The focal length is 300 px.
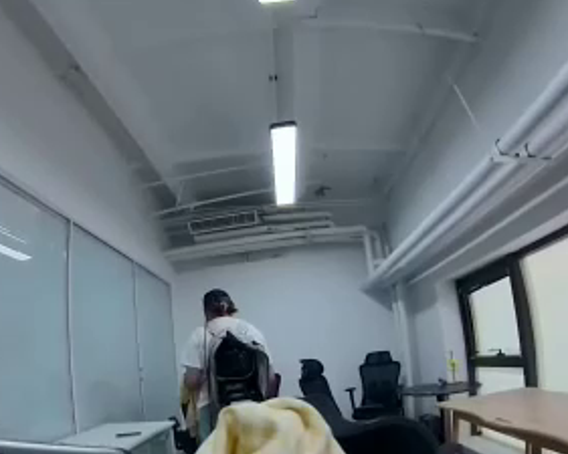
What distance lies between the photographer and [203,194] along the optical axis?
15.059 feet

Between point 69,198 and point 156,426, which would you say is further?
point 69,198

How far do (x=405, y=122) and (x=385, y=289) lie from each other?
239.4 cm

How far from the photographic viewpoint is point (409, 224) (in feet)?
13.24

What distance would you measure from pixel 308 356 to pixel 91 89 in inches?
167.26

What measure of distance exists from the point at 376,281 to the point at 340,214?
4.164 feet

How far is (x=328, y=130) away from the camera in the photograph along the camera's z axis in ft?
12.07

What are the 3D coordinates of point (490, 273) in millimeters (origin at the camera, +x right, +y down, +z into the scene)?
(2152, 346, 2991)

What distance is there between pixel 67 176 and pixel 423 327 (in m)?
4.46

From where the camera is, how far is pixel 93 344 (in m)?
2.22

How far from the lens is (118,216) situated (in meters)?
3.28

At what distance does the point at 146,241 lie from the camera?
12.913 ft

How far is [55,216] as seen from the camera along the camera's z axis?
85.41 inches

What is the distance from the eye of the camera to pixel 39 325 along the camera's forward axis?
65.24 inches

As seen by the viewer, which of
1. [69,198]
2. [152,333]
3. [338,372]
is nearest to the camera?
[69,198]

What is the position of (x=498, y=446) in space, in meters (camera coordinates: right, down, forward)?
(2.370, 2.026, 2.359)

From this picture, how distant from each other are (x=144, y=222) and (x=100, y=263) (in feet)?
4.52

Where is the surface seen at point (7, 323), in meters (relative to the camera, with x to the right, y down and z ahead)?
(-1.723, 0.473, 1.382)

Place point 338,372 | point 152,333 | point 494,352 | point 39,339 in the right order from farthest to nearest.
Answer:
1. point 338,372
2. point 152,333
3. point 494,352
4. point 39,339

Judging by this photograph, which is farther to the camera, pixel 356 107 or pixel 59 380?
pixel 356 107

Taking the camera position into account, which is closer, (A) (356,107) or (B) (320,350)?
(A) (356,107)

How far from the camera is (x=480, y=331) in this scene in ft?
10.33

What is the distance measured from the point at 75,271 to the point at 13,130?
1243 mm
